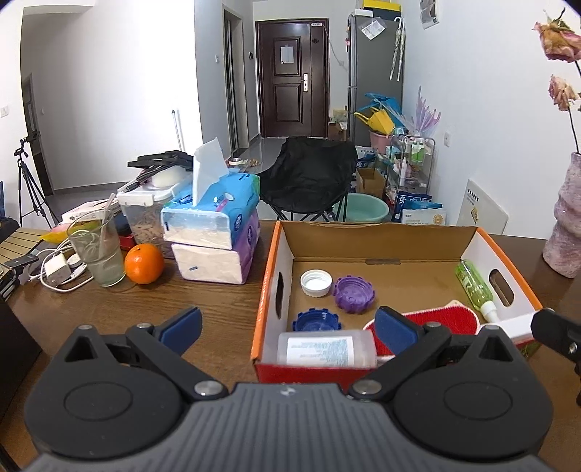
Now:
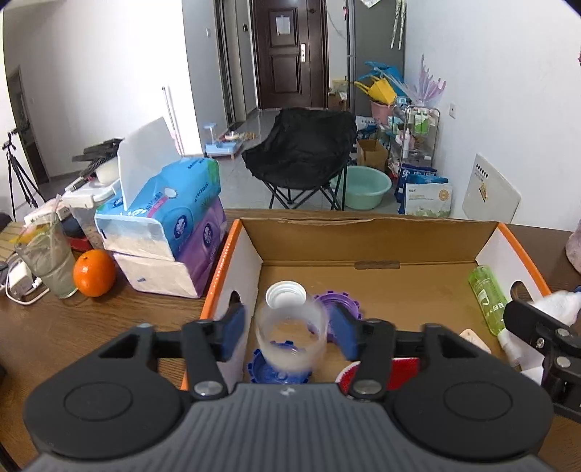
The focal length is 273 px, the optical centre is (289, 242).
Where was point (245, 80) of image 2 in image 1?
[249, 108]
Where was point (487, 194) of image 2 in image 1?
[478, 216]
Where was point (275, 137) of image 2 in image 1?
[281, 164]
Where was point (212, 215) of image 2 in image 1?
[252, 220]
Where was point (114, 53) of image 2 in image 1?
[126, 73]
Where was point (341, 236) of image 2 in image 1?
[356, 237]
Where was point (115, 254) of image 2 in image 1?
[174, 245]
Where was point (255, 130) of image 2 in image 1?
[257, 157]
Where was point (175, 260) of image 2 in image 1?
[232, 249]
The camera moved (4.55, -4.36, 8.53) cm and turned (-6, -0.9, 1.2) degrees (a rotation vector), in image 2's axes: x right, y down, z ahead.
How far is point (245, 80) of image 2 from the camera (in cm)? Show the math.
Same point in image 1: (249, 108)
Lens distortion: too large to triangulate
Depth ~ 345.2 cm
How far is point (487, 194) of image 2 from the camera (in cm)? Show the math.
Same point in image 1: (478, 216)
Lens distortion: too large to triangulate
Depth ~ 98.8 cm
